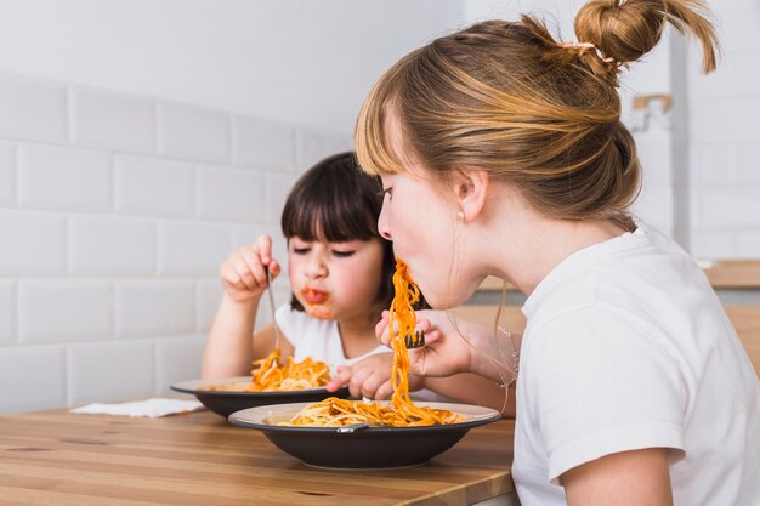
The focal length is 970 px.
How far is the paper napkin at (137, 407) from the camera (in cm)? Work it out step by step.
Edges: (72, 409), (202, 409)
Actual size ≈ 21.1 cm
Apparent size = 202 - 72 = 130 px
Distance = focal length · actual size / apparent size = 970 · 21.1 / 130 = 157.4 cm
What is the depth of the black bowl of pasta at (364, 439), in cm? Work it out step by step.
Edges: (229, 419), (499, 419)
Actual size ≈ 27.8 cm
Apparent size = 499 - 229 = 270 px
Distance = focal length · actual size / apparent size = 970 · 27.8 / 270 = 99.9 cm
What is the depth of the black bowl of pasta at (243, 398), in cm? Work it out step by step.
Edges: (171, 386), (348, 396)
Actual size ≈ 25.1 cm
Apparent size = √((348 - 171)² + (396 - 386)²) = 177 px
Distance = focal length · actual size / apparent size = 970 · 25.1 / 177 = 137.6 cm
